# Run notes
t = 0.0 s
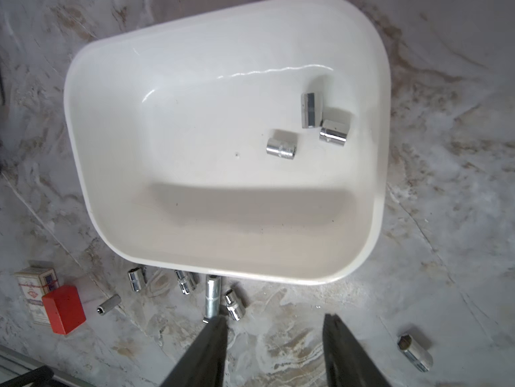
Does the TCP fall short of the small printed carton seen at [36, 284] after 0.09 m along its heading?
yes
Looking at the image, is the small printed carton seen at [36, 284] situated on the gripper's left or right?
left
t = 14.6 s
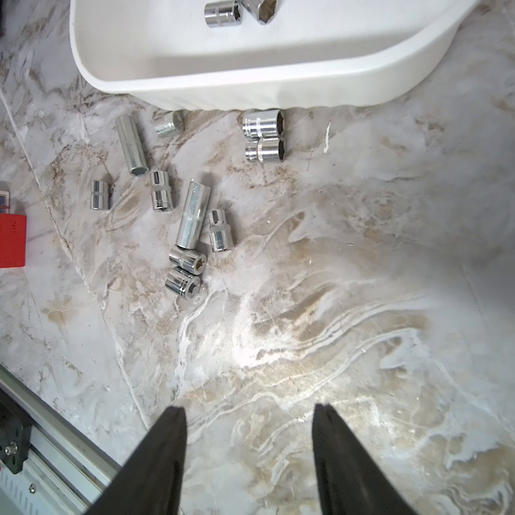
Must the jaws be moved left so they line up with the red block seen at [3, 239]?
yes
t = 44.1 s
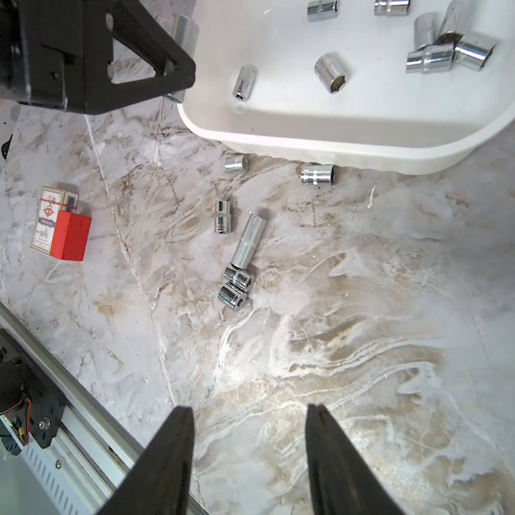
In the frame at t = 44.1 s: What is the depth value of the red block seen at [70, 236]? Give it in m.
roughly 0.380 m
